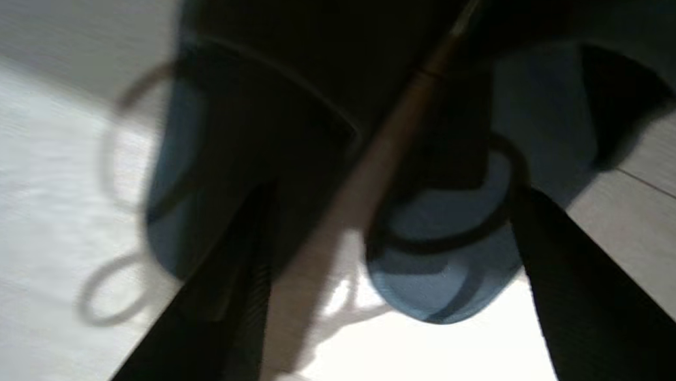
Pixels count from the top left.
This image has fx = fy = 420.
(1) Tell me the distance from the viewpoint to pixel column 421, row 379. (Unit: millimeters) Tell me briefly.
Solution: In this image, the depth of pixel column 421, row 379 is roughly 246 mm.
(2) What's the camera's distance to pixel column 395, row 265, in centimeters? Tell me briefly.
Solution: The distance between the lens and pixel column 395, row 265 is 20.1 cm.
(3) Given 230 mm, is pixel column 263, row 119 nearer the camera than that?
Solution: yes
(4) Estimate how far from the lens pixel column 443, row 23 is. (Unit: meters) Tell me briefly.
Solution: Pixel column 443, row 23 lies at roughly 0.165 m from the camera.
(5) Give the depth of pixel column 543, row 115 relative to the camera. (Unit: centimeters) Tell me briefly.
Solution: The estimated depth of pixel column 543, row 115 from the camera is 17.5 cm.
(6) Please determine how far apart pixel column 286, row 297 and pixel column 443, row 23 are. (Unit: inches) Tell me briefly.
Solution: Between pixel column 286, row 297 and pixel column 443, row 23, the distance is 6.0 in.
